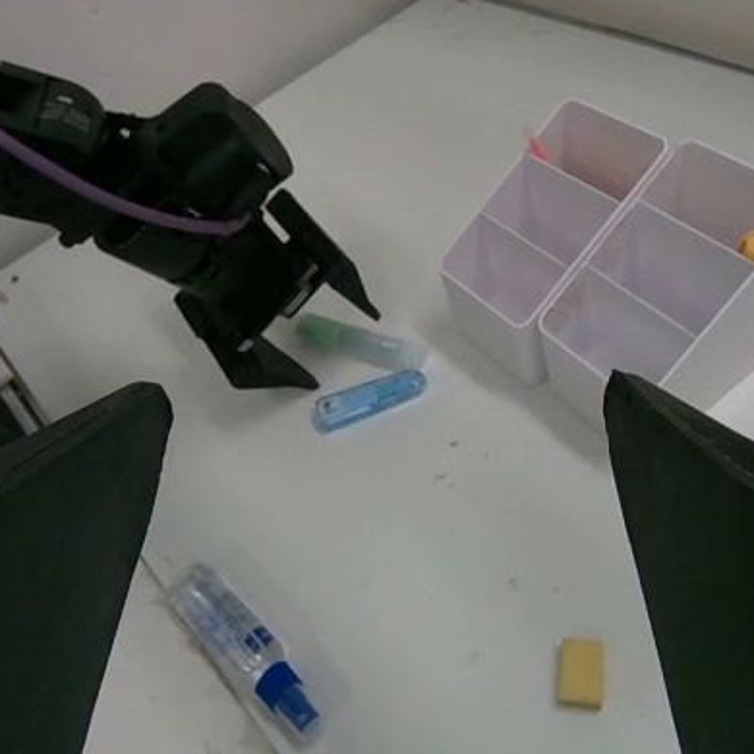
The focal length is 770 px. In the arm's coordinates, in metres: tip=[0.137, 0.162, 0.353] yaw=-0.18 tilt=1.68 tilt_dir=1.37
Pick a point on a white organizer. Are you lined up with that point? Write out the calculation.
White organizer: at (598, 265)
Spot straight below the gripper: below the image
Error right in the image ~ 0.077 m
Error up in the image ~ 0.286 m
Image right, in the arm's axes = (cos(yaw), sin(yaw)) = (cos(-0.18), sin(-0.18)) = (0.984, -0.179)
Image up, in the arm's axes = (-sin(yaw), cos(yaw)) = (0.179, 0.984)
Move = error right * image right + error up * image up = 0.077 * (0.984, -0.179) + 0.286 * (0.179, 0.984) = (0.127, 0.268) m
Target = tip + move = (0.137, 0.162) + (0.127, 0.268) = (0.264, 0.430) m
Distance to move = sqrt(0.127**2 + 0.268**2) = 0.297 m
Lined up (within 0.02 m)? 0.297 >= 0.02, so no
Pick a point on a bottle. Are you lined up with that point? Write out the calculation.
Bottle: at (246, 652)
Spot straight below the gripper: below the image
Error right in the image ~ -0.165 m
Error up in the image ~ 0.083 m
Image right, in the arm's axes = (cos(yaw), sin(yaw)) = (cos(-0.18), sin(-0.18)) = (0.984, -0.179)
Image up, in the arm's axes = (-sin(yaw), cos(yaw)) = (0.179, 0.984)
Move = error right * image right + error up * image up = -0.165 * (0.984, -0.179) + 0.083 * (0.179, 0.984) = (-0.148, 0.111) m
Target = tip + move = (0.137, 0.162) + (-0.148, 0.111) = (-0.011, 0.273) m
Distance to move = sqrt((-0.148)**2 + 0.111**2) = 0.185 m
Lined up (within 0.02 m)? 0.185 >= 0.02, so no
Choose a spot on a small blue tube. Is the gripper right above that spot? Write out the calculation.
Small blue tube: at (362, 401)
Spot straight below the gripper: below the image
Error right in the image ~ -0.103 m
Error up in the image ~ 0.261 m
Image right, in the arm's axes = (cos(yaw), sin(yaw)) = (cos(-0.18), sin(-0.18)) = (0.984, -0.179)
Image up, in the arm's axes = (-sin(yaw), cos(yaw)) = (0.179, 0.984)
Move = error right * image right + error up * image up = -0.103 * (0.984, -0.179) + 0.261 * (0.179, 0.984) = (-0.055, 0.275) m
Target = tip + move = (0.137, 0.162) + (-0.055, 0.275) = (0.082, 0.437) m
Distance to move = sqrt((-0.055)**2 + 0.275**2) = 0.280 m
Lined up (within 0.02 m)? 0.280 >= 0.02, so no
